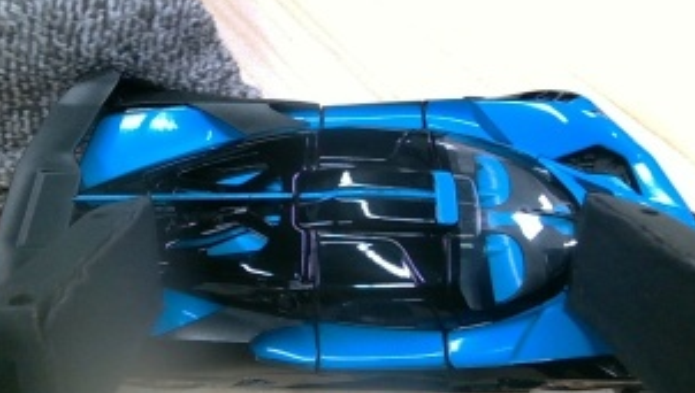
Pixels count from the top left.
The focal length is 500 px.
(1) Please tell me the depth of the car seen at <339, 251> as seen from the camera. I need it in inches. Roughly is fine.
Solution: Depth: 4 inches.
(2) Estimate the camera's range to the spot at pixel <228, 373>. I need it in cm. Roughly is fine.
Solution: Approximately 10 centimeters.
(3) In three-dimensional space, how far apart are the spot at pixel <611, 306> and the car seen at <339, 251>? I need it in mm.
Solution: It comes to 45 millimeters.
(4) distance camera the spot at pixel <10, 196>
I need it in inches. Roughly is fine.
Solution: Its depth is about 4 inches.
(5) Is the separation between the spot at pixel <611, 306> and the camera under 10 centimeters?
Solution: yes
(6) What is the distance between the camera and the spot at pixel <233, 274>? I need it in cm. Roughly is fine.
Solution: Looks like 9 centimeters.
